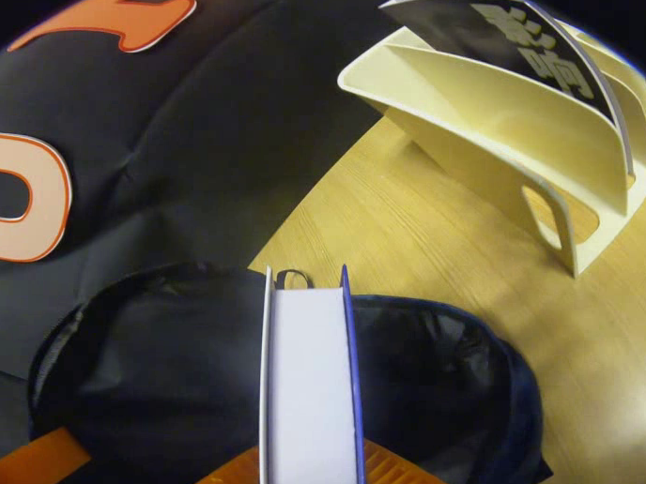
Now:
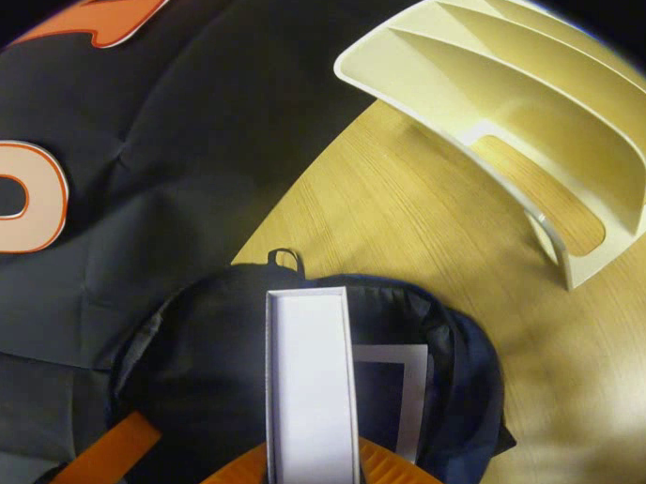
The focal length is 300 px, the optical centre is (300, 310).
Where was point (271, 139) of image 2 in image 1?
[273, 163]
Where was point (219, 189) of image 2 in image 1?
[219, 211]
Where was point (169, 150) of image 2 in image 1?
[175, 166]
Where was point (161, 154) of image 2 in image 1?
[167, 170]
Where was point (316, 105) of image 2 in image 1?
[319, 128]
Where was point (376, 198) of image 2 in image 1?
[376, 217]
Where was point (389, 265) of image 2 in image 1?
[397, 281]
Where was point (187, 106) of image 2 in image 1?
[196, 122]
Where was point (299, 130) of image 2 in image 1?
[300, 156]
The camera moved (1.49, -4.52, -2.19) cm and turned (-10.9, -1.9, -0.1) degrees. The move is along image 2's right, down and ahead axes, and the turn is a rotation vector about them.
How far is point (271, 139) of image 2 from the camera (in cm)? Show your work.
Match in image 1: (273, 163)
Lens distortion: too large to triangulate
Depth ≈ 39.6 cm
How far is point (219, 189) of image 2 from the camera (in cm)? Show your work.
Match in image 1: (219, 211)
Lens distortion: too large to triangulate
Depth ≈ 45.6 cm
